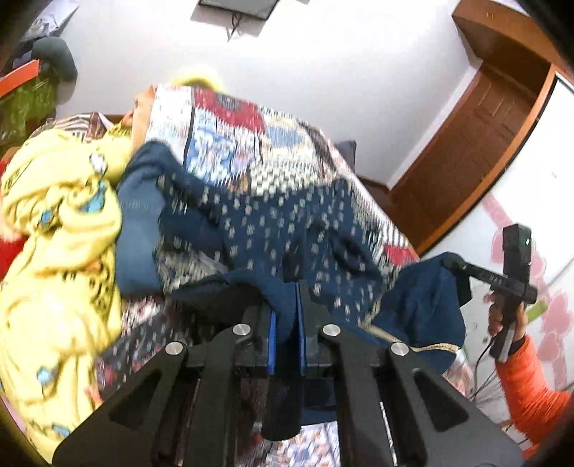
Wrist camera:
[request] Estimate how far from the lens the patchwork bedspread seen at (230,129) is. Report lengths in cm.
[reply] Its depth is about 52.9 cm.
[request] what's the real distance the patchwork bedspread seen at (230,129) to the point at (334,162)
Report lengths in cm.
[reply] Roughly 39.3 cm in a straight line.
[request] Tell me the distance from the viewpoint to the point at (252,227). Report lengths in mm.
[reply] It's roughly 341 mm from the lens.
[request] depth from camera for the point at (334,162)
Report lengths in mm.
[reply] Its depth is about 754 mm.
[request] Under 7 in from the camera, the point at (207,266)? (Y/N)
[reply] N
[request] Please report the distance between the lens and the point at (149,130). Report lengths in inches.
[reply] About 13.9 in from the camera.
